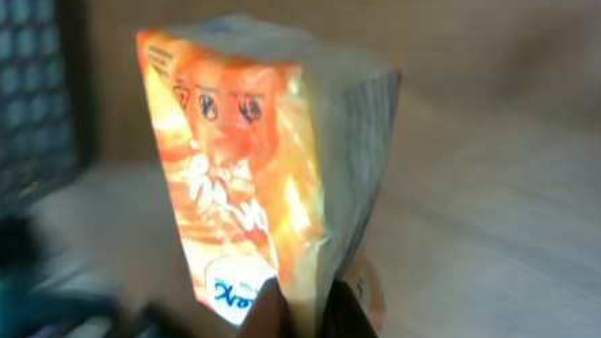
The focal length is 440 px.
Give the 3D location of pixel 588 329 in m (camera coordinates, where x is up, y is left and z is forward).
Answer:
(-0.090, -0.163, 0.246)

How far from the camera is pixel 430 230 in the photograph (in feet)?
0.972

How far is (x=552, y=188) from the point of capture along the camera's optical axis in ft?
0.779

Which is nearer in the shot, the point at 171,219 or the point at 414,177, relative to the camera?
the point at 414,177

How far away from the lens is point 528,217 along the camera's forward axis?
0.823ft

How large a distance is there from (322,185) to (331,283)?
22 millimetres

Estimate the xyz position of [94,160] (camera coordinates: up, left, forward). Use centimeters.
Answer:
(1.2, 28.0, 61.1)

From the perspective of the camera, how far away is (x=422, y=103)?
0.274 m

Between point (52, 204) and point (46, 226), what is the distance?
0.251 ft

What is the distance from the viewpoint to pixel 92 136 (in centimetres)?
58.0

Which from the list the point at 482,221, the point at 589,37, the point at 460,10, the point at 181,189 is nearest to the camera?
the point at 181,189

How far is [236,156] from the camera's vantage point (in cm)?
9.4

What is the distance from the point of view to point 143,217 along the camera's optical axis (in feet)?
1.844

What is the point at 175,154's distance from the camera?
11.0 cm

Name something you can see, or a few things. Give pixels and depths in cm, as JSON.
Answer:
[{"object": "orange-and-white crinkled foil snack packet", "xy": [250, 171], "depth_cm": 9.2}]

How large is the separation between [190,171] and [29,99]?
0.475 m

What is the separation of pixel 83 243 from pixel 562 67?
2.340 ft

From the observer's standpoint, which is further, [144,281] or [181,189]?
[144,281]
